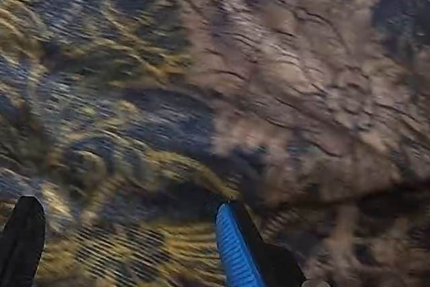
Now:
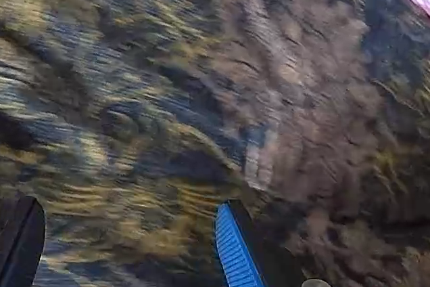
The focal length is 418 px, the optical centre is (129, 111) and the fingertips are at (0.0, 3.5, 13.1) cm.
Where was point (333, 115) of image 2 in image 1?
[348, 110]
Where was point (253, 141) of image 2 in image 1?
[251, 158]
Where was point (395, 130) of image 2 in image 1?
[423, 114]
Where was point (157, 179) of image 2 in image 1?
[134, 224]
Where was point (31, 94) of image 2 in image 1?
out of view
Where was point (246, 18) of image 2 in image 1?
[225, 17]
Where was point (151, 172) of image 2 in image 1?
[126, 218]
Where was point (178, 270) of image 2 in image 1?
out of view
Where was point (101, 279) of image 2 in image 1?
out of view
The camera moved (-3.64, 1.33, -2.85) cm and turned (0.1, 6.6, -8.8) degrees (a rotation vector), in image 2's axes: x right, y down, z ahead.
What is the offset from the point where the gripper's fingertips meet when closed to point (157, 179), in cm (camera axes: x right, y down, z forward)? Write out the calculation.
Match in image 1: (134, 224)
Lens distortion: small
With the camera's turn undone = (134, 224) rotated by (-0.1, -6.6, 8.8) degrees = (68, 221)
Parallax in x = 68 - 157 = -89 px
Pixels from centre = 68 - 129 = -61 px
Depth = (focal length * move right - pixels from centre * move ahead) / parallax = (418 * (-3.64) - (-61) * (-2.85)) / (-89) = (-1521.52 - 173.85) / (-89) = -1695.37 / (-89) = 19.0 cm
Right of the camera = (x - centre x) * depth / focal length = (157 - 129) * 19.0 / 418 = 1.3 cm
Down from the camera = (y - centre y) * depth / focal length = (179 - 111) * 19.0 / 418 = 3.1 cm
From the fingertips = (right, down, depth) - fingertips = (1.3, 3.1, 19.0) - (0.0, 3.5, 13.1) = (1.3, -0.4, 5.9) cm
Between the fingers? no
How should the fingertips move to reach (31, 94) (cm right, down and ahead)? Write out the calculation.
Match in image 1: out of view, so can't triangulate
Depth by eye ~ 18.3 cm
Right of the camera = (x - centre x) * depth / focal length = (31 - 129) * 18.3 / 418 = -4.3 cm
Down from the camera = (y - centre y) * depth / focal length = (94 - 111) * 18.3 / 418 = -0.7 cm
From the fingertips = (right, down, depth) - fingertips = (-4.3, -0.7, 18.3) - (0.0, 3.5, 13.1) = (-4.3, -4.2, 5.2) cm
Between the fingers? no
